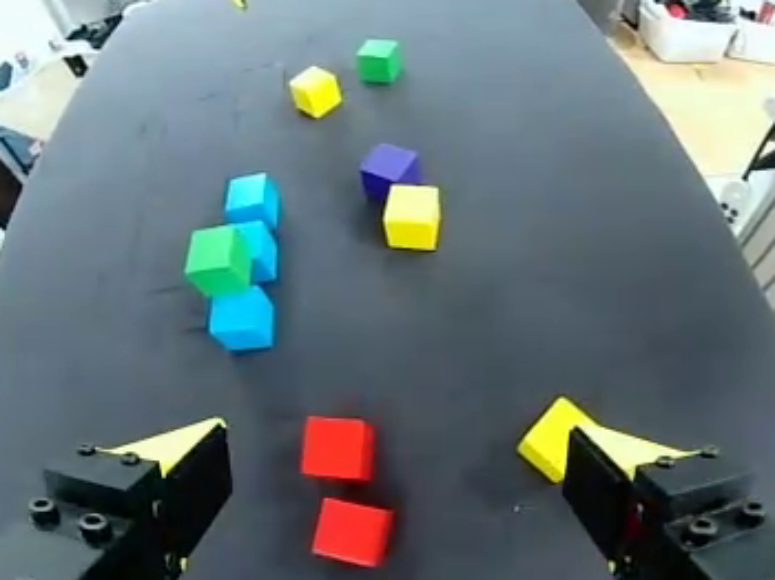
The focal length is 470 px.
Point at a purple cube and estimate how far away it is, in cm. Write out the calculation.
Pixel: (390, 164)
Edge pixels: (362, 173), (419, 173)
Size in the image = 419 - 362 = 57 px
Actual size ≈ 3.9 cm
Depth = focal length · actual size / size in the image = 470 · 3.9 / 57 = 32.2 cm
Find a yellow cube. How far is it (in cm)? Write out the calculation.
Pixel: (410, 209)
Edge pixels: (411, 187), (411, 249)
Size in the image = 249 - 187 = 62 px
Actual size ≈ 4.0 cm
Depth = focal length · actual size / size in the image = 470 · 4.0 / 62 = 30.3 cm
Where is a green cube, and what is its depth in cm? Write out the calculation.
Pixel: (220, 260)
Edge pixels: (218, 226), (218, 295)
Size in the image = 295 - 226 = 69 px
Actual size ≈ 4.0 cm
Depth = focal length · actual size / size in the image = 470 · 4.0 / 69 = 27.2 cm
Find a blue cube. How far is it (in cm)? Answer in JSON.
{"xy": [244, 319], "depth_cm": 26.3}
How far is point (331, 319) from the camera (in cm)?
28.9
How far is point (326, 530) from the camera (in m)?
0.193
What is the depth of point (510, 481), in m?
0.223
